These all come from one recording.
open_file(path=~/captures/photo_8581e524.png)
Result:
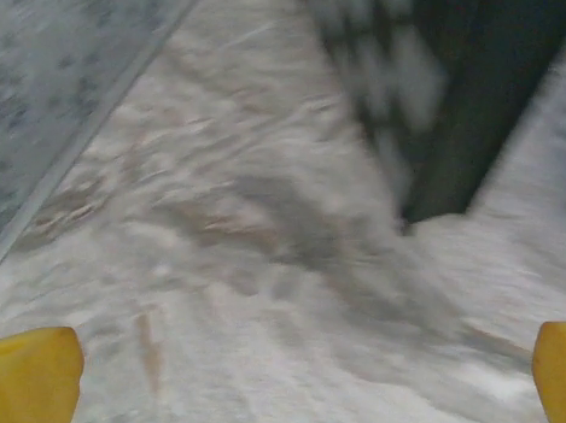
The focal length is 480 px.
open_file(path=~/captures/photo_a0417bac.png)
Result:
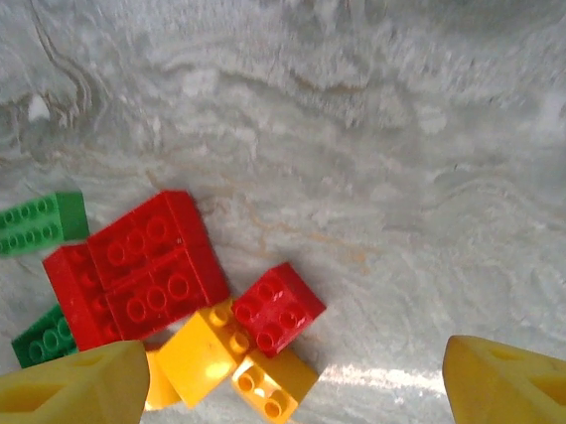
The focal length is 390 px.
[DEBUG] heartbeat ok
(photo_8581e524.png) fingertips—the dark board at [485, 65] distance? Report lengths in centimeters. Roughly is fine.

~13 cm.

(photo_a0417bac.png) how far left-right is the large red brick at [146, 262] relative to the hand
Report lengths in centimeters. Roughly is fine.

8 cm left.

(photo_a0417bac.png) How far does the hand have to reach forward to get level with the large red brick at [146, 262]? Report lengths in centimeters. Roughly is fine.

~11 cm.

